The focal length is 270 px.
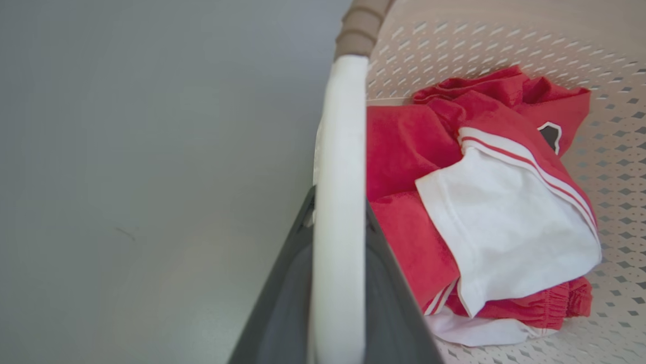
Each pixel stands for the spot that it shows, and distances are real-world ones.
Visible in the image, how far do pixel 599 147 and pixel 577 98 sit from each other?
54mm

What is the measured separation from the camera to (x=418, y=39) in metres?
0.152

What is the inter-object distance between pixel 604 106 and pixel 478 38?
140 mm

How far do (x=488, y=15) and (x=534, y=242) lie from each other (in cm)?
14.1

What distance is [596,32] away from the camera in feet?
0.521

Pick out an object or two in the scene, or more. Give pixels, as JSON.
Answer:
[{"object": "white bar", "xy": [341, 181]}]

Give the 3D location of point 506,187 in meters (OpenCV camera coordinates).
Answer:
(0.110, 0.003, 0.161)

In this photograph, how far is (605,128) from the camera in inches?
8.23

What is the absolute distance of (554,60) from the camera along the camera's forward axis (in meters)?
0.183

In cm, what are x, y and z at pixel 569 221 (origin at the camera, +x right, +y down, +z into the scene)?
(16.0, 2.6, 17.1)

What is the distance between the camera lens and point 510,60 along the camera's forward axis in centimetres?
18.3

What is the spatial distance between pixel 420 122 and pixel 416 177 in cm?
3.5

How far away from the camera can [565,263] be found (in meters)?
0.184

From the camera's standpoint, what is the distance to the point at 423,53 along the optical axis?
16.4cm

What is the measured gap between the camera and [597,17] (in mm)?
149
